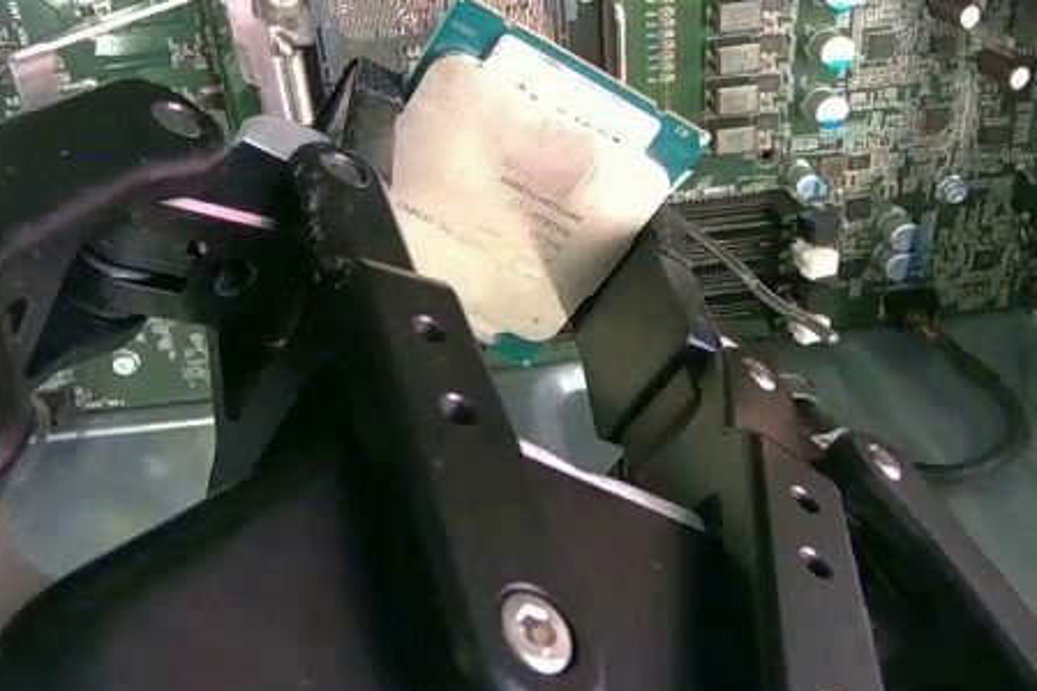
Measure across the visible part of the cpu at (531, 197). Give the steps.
True span ≈ 4.3 cm
Edge pixels: (398, 119), (624, 253)
Span in the image = sqrt((624 - 398)^2 + (253 - 119)^2) = 263 px
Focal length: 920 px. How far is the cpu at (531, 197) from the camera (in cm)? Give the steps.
Distance = focal length * true span / span in the image = 920 * 4.3 / 263 = 15.0 cm
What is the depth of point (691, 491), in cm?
10.8
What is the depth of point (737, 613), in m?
0.083
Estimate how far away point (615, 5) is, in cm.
21.0
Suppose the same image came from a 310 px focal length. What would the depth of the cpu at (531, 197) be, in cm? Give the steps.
Distance = focal length * true span / span in the image = 310 * 4.3 / 263 = 5.1 cm
